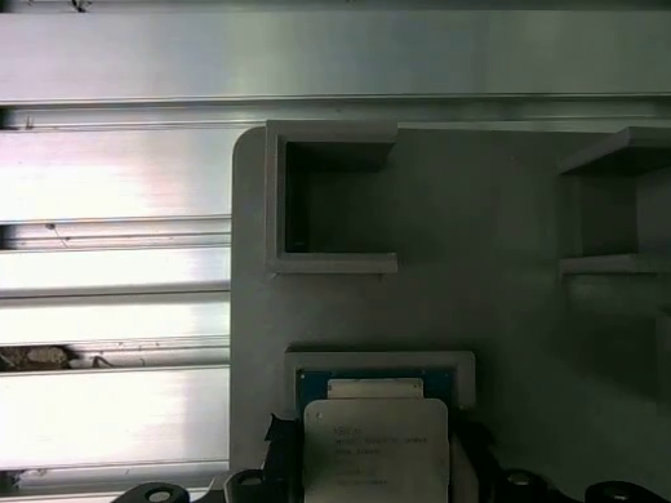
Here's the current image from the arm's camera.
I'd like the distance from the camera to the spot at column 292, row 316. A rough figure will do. 16 centimetres
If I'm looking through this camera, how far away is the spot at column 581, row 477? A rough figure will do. 17 centimetres
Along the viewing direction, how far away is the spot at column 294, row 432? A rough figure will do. 15 centimetres
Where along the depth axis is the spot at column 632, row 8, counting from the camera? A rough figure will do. 18 centimetres
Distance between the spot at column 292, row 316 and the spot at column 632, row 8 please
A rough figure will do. 16 centimetres
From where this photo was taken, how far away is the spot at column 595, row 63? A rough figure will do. 18 centimetres
